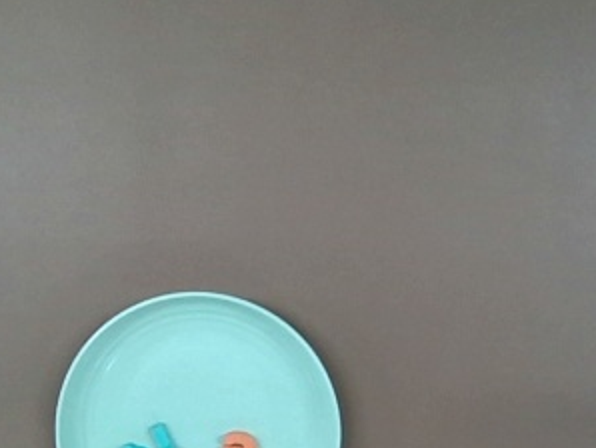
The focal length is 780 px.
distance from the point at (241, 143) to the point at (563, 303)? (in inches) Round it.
10 in
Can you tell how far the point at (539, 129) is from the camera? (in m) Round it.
0.55 m
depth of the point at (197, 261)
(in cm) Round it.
55 cm
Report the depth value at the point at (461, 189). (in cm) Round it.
55 cm
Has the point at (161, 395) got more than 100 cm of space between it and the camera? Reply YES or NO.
NO
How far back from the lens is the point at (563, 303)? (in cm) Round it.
55 cm
